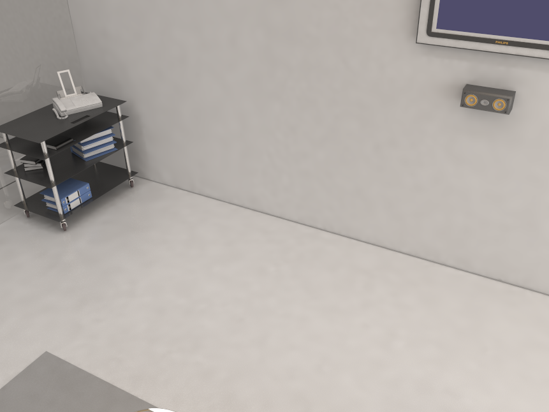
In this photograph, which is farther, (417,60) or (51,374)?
(417,60)

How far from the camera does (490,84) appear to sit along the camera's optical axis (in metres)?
3.55

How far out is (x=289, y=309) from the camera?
3933mm

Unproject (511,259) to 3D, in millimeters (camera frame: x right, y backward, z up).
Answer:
(1690, -4039, -384)

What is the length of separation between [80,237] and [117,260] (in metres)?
0.51

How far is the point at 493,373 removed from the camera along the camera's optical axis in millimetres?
3423

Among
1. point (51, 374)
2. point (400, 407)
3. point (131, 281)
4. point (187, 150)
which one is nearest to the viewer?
point (400, 407)

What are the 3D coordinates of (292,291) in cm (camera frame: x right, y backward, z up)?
(13, -410, -62)

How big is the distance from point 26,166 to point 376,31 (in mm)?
3069

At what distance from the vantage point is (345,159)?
433 centimetres

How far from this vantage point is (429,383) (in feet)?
11.0

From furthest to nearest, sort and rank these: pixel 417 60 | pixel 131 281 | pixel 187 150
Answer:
pixel 187 150 → pixel 131 281 → pixel 417 60

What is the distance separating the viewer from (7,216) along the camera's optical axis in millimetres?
4973

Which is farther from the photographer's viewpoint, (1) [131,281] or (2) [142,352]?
(1) [131,281]

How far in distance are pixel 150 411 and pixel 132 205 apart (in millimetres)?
3037

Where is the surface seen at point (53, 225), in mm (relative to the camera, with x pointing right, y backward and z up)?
(-1917, -4902, -169)

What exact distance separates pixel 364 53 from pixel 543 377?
7.68 ft

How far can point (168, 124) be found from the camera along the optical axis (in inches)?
200

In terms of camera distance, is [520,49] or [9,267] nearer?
[520,49]

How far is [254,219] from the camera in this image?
493 cm

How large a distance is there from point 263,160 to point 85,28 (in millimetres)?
2022

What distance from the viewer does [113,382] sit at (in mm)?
3405

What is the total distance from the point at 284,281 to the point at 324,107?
1.33 metres
